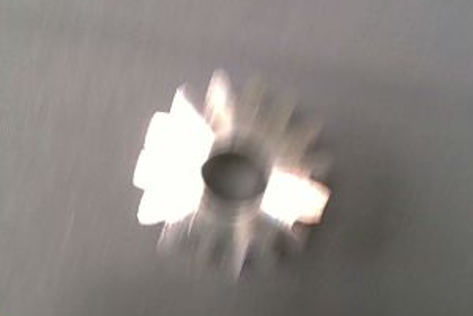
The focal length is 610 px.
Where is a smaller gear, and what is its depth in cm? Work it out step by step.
Location: (230, 169)
Edge pixels: (145, 141), (323, 208)
Size in the image = sqrt((323 - 145)**2 + (208 - 141)**2) = 190 px
Physical size ~ 4.8 cm
Depth = focal length * physical size / size in the image = 610 * 4.8 / 190 = 15.4 cm
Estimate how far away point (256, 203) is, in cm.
14.8
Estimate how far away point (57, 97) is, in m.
0.152
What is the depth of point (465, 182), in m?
0.161
